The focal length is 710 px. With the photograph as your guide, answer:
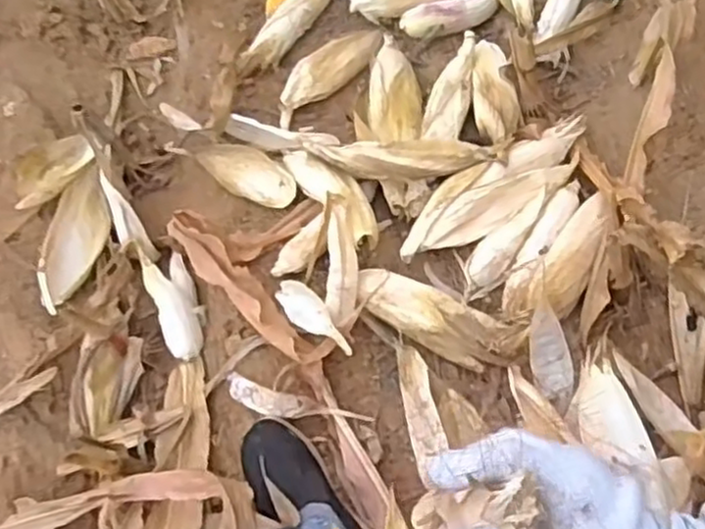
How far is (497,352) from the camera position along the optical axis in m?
0.915

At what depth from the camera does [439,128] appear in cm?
107.5

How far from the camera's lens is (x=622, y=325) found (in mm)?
919

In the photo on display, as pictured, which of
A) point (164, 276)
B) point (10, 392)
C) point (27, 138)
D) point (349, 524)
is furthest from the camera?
point (27, 138)

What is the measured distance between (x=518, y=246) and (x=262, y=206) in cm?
40.9

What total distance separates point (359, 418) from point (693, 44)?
748 mm

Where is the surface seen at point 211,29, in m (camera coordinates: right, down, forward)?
(-0.257, -0.437, 1.348)

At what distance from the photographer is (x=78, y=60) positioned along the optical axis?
55.38 inches

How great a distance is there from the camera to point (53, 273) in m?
1.140

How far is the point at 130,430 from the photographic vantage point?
3.412 feet

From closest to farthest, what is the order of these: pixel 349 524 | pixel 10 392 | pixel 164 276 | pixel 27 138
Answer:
pixel 349 524
pixel 10 392
pixel 164 276
pixel 27 138

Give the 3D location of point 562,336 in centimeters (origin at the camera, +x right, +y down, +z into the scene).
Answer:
(26.7, 9.1, 88.2)

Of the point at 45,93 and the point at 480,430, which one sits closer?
the point at 480,430

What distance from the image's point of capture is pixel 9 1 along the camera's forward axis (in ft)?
4.757

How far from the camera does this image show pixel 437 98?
1.099 m

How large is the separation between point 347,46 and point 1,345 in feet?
2.283

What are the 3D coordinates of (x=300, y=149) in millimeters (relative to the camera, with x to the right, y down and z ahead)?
(-78, -181, 1128)

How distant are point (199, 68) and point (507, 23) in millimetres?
566

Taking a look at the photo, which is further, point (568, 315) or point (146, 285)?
point (146, 285)

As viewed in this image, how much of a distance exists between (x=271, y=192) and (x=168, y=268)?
7.76 inches

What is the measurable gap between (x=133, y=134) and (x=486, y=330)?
2.482 ft

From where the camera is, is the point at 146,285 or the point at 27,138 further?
the point at 27,138

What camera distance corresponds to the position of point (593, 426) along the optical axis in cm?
73.7
